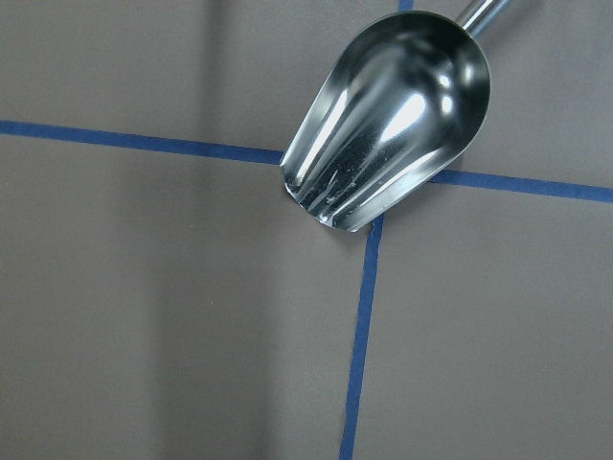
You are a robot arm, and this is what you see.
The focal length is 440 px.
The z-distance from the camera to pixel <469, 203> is 32.1 cm.
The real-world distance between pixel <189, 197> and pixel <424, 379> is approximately 22.2 cm.
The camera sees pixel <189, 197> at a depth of 33.0 cm.
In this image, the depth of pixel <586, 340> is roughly 32.5 cm.
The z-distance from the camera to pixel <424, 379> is 33.2 cm.
